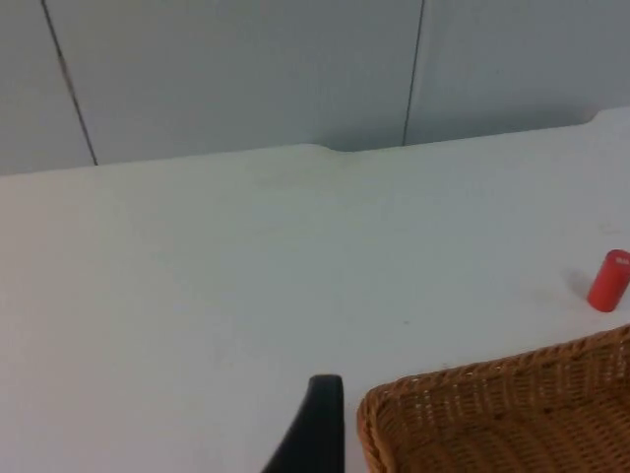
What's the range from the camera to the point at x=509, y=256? Approximately 26.3 inches.
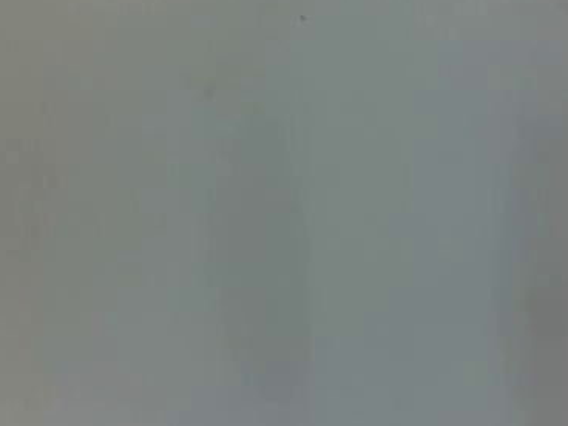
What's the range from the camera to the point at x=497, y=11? Approximately 15.9 inches.
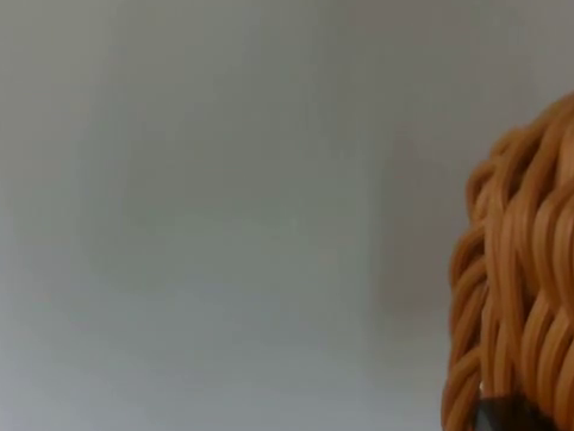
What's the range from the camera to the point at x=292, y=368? Approximately 10.0 inches.
